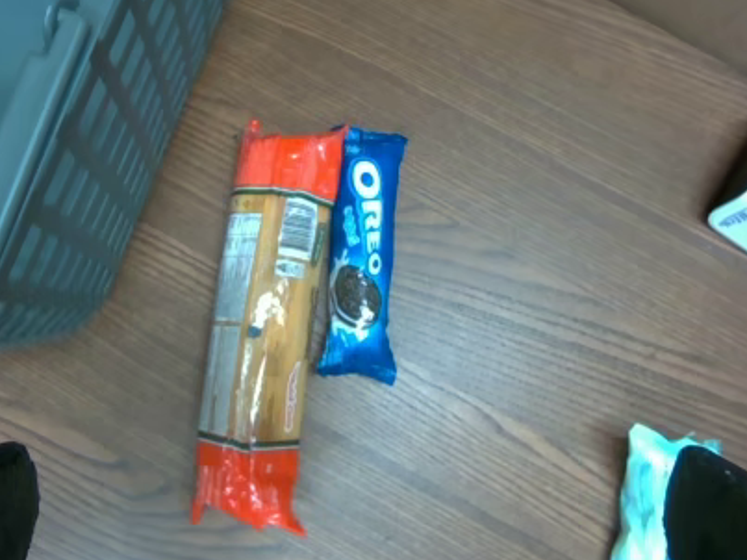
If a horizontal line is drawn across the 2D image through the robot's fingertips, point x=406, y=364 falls above it.
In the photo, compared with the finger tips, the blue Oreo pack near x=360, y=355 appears higher.
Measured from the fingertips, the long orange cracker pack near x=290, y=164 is 36.6 cm away.
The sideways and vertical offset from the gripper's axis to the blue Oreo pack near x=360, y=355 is 1.2 cm to the right and 18.0 cm down.
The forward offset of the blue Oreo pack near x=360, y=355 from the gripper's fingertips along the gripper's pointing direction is 29.7 cm.
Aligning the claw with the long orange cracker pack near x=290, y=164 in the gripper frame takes 4.0 cm to the left and 5.5 cm down.
